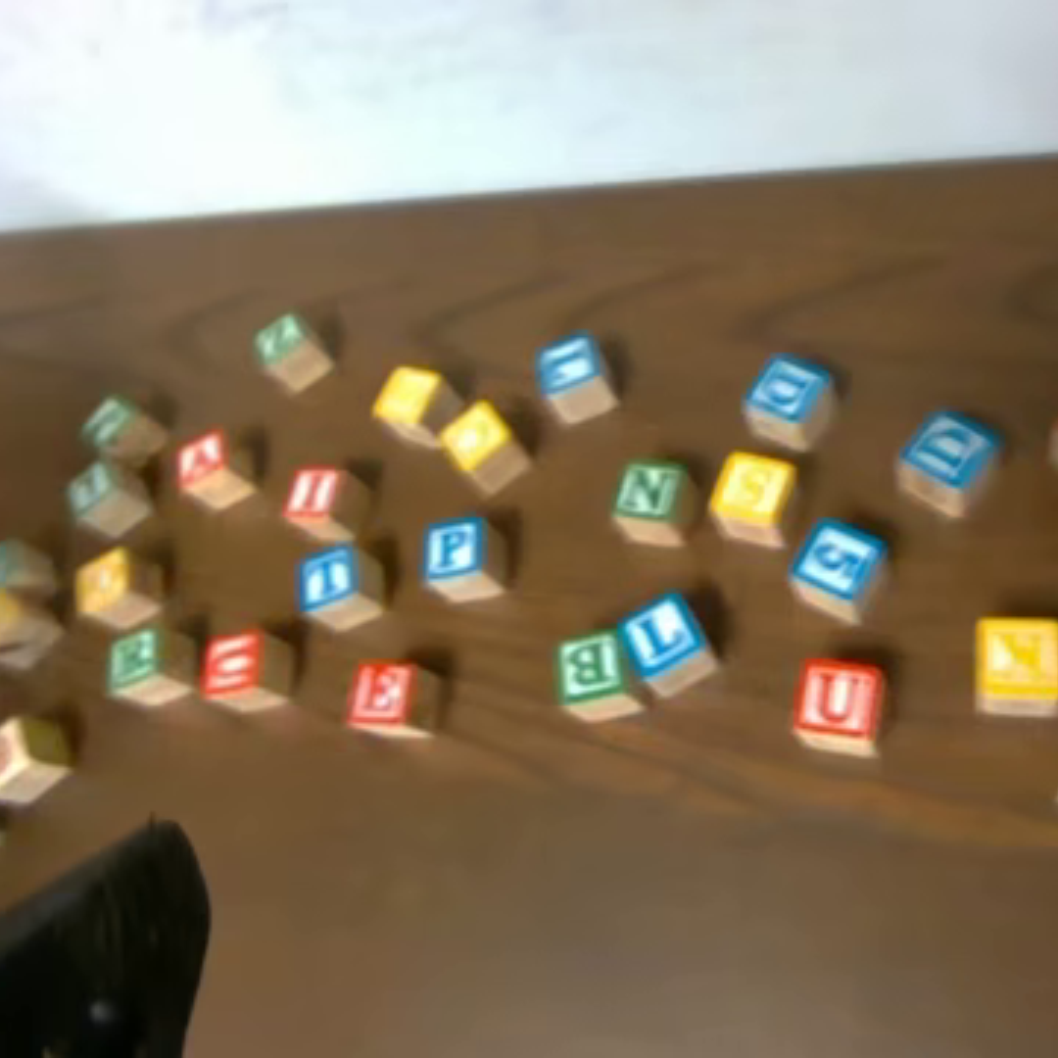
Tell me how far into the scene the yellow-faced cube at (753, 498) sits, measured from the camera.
~421 millimetres
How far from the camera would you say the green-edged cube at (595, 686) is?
~407 millimetres
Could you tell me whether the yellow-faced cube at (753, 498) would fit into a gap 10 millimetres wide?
no
